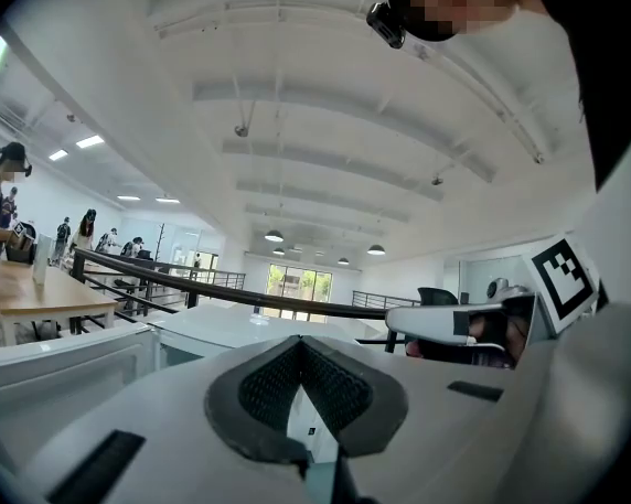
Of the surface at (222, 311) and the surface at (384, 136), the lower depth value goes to the surface at (222, 311).
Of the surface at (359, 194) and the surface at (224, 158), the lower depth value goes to the surface at (224, 158).
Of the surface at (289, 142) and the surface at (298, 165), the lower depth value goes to the surface at (289, 142).
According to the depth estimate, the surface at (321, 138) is 2.84 m from the camera.
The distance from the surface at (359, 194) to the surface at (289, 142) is 2.33 m.
